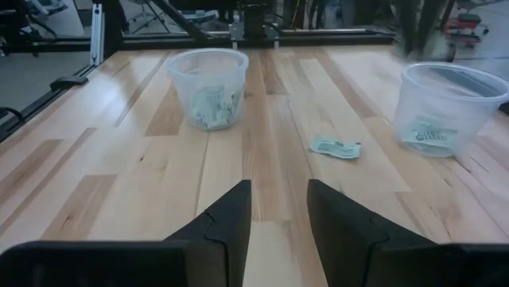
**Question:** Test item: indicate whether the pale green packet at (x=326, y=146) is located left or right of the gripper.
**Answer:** right

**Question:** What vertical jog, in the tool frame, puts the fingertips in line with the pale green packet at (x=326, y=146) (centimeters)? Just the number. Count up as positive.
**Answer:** -6.1

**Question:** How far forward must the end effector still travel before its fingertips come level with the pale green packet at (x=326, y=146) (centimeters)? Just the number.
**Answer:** 20.9

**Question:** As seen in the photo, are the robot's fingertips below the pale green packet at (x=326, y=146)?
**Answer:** yes

